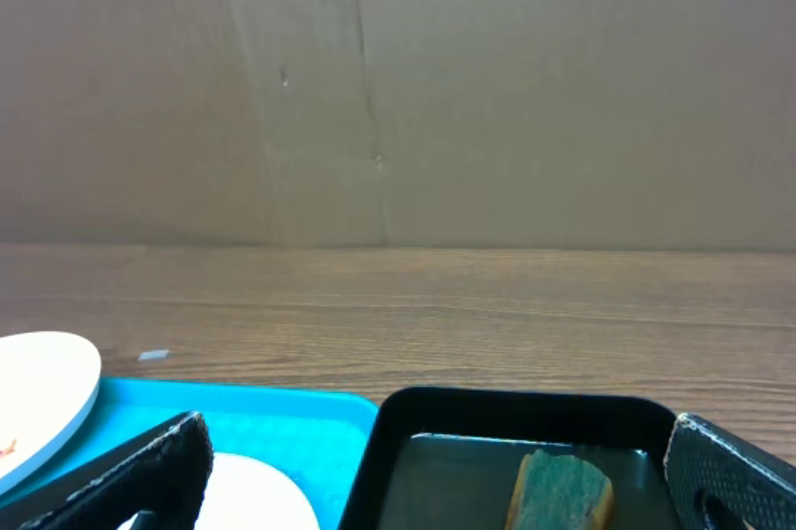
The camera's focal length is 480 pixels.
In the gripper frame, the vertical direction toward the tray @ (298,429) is down.
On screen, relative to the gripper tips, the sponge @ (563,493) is lower.
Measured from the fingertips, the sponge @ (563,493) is 0.198 meters away.
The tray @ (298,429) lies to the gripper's left.
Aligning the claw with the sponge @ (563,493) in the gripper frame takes 0.068 meters to the right and 0.149 meters down.
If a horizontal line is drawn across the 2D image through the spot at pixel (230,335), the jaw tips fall below it.
